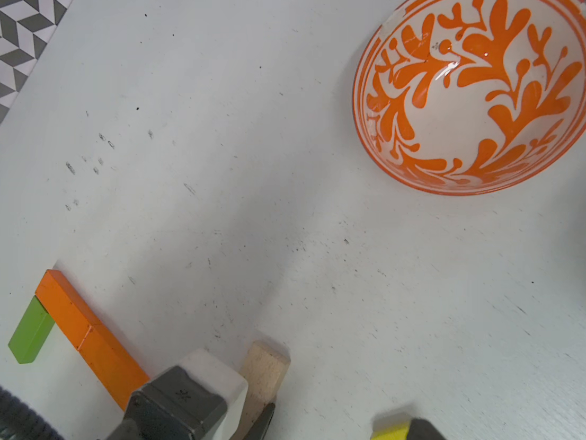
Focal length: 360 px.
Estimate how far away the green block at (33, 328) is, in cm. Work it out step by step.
Real span ≈ 5.9 cm
Edge pixels: (16, 360), (44, 308)
Span in the image = √((44 − 16)² + (360 − 308)²) = 59 px
Depth = focal length × real span ÷ span in the image = 360 × 5.9 ÷ 59 = 36.0 cm
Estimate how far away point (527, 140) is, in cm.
20.8
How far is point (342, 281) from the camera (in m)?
0.25
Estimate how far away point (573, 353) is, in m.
0.19
